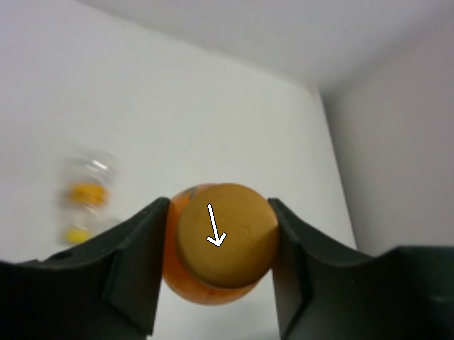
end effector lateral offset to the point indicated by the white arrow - right: 0.2 cm
